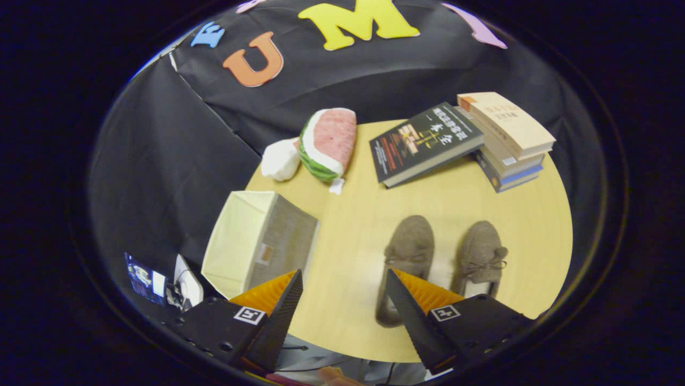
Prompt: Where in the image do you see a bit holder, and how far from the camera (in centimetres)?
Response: The camera can't see the bit holder from here.

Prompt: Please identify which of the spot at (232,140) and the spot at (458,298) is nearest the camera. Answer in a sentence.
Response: Of the two, the spot at (232,140) and the spot at (458,298), the one nearest the camera is the spot at (458,298).

